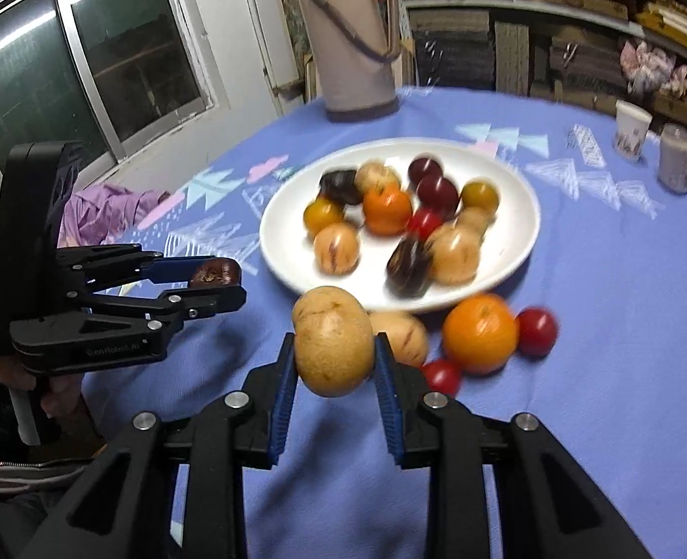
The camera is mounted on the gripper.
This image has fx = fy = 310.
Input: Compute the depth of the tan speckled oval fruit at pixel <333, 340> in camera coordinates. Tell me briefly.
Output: From the lens, the tan speckled oval fruit at pixel <333, 340> is about 11.0 centimetres away.
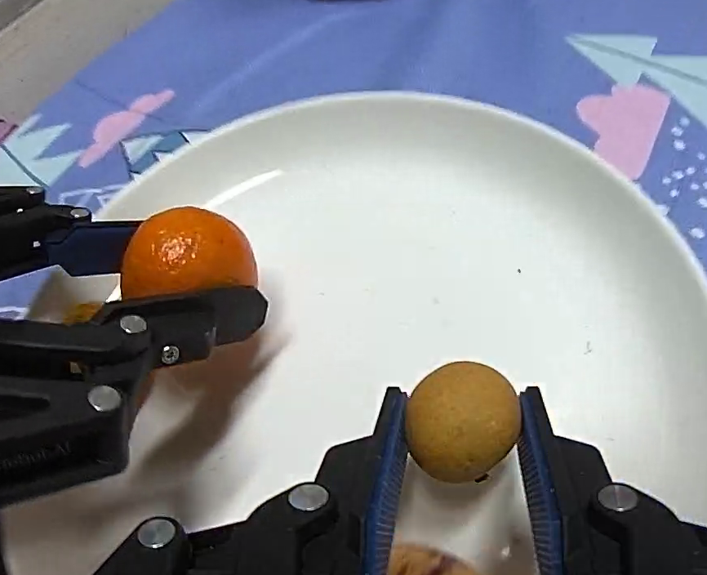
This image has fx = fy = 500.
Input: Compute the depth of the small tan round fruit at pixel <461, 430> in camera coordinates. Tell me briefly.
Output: From the lens, the small tan round fruit at pixel <461, 430> is about 10.3 centimetres away.
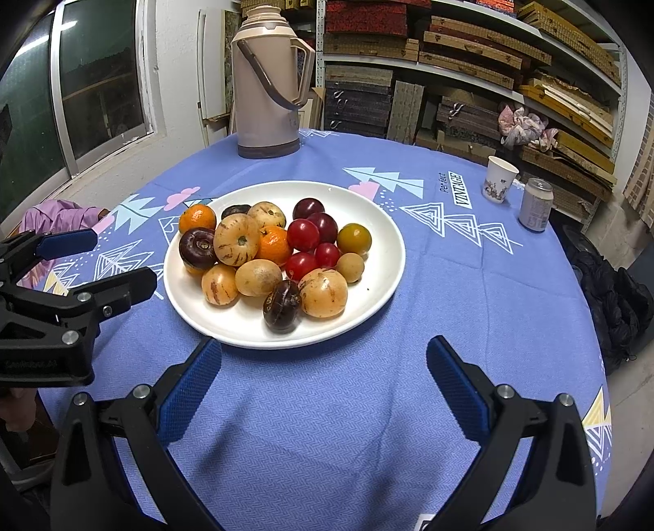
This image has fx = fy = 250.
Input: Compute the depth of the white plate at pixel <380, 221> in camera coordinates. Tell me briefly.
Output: From the lens, the white plate at pixel <380, 221> is about 28.9 centimetres away.
